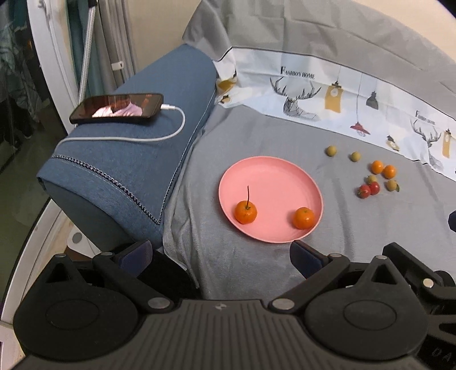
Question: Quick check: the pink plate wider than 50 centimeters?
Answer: nope

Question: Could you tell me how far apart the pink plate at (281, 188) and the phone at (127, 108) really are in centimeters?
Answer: 32.2 centimeters

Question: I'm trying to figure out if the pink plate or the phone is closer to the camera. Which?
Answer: the phone

